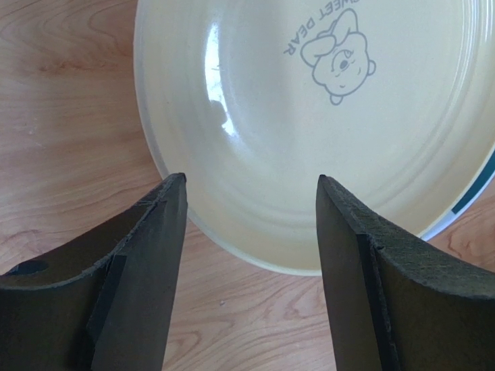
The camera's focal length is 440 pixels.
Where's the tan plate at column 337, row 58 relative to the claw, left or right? right
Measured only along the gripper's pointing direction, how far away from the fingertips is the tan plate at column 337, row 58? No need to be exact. 8 cm
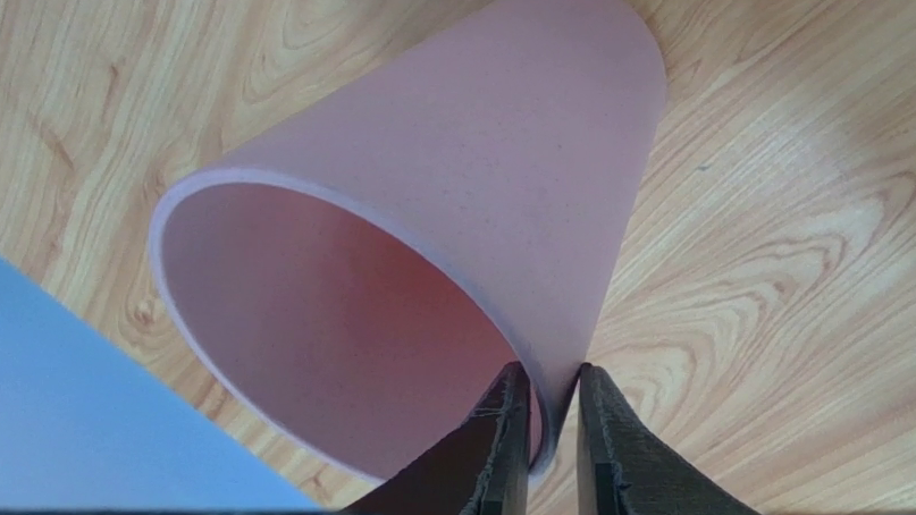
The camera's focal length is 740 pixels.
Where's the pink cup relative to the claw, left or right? left
